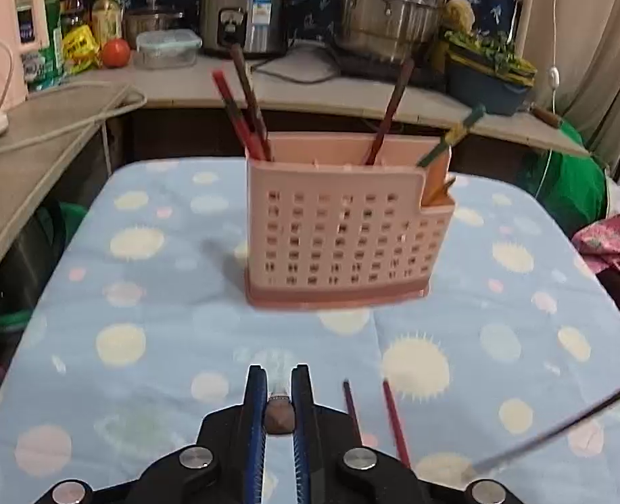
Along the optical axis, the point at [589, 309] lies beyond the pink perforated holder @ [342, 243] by 7.7cm.
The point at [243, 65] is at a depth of 30.1cm.
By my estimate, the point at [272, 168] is 29.4cm from the camera.
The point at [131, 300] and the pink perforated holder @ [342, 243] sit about 20.3cm from each other.
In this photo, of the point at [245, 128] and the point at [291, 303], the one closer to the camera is the point at [245, 128].
